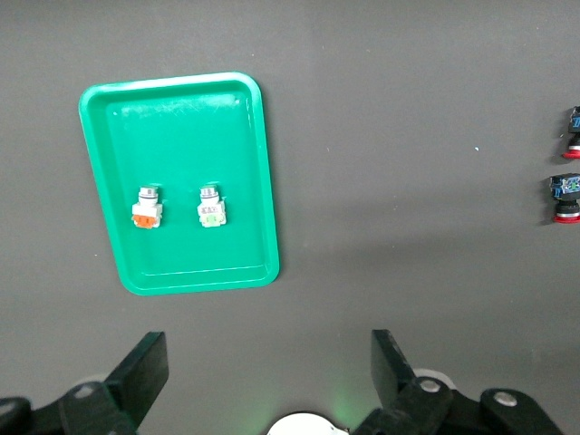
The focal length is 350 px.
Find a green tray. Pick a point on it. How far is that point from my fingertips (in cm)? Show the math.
Where the fingertips would meet: at (270, 354), depth ≈ 16.4 cm
Green tray: at (178, 135), depth ≈ 53.8 cm
Ahead = object depth - fingertip depth = 53.8 - 16.4 = 37.4 cm
Right of the fingertips ≈ -16.6 cm
Down from the fingertips ≈ -19.4 cm
Distance = √(ahead² + right² + down²) = √(37.4² + (-16.6)² + (-19.4)²) = 45.3 cm
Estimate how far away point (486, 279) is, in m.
0.61
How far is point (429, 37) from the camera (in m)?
0.50
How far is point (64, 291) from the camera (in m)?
0.61
